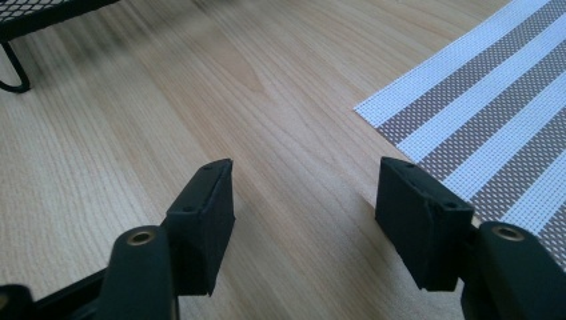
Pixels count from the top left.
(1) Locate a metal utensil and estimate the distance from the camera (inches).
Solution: No metal utensil in view, so I can't say.
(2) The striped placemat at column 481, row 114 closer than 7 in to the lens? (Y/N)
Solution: Y.
